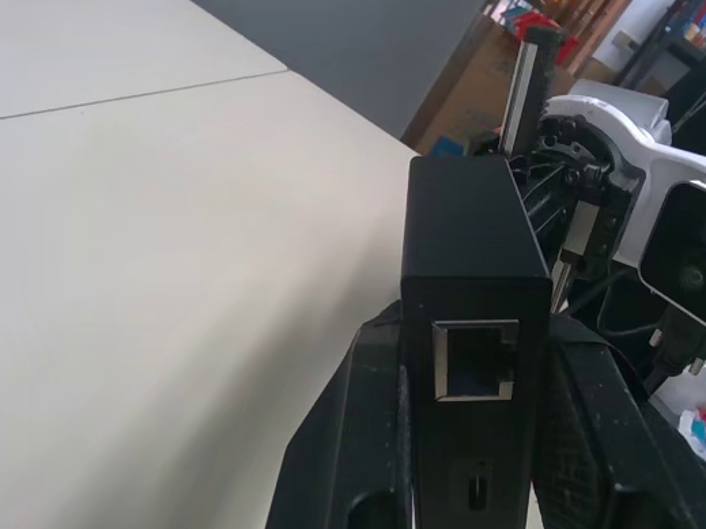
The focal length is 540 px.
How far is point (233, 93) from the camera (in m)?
0.47
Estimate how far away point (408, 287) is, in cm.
7.3
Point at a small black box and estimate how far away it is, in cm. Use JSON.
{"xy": [476, 282], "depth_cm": 7.3}
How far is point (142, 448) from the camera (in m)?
0.18
